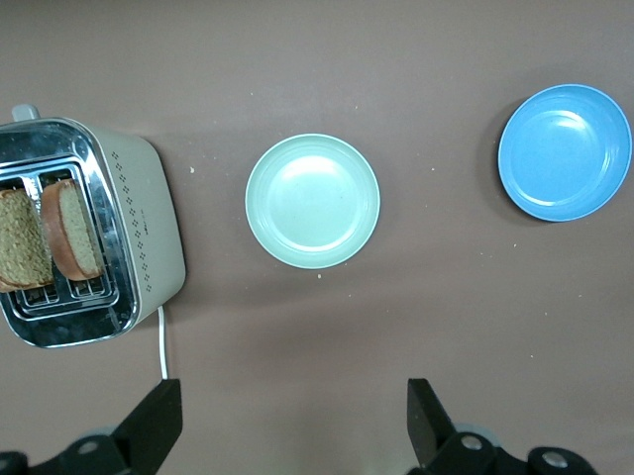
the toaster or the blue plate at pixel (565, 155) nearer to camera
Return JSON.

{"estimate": "toaster"}

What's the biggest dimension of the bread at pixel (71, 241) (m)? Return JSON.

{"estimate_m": 0.101}

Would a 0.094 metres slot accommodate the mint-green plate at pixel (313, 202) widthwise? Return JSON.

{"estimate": false}

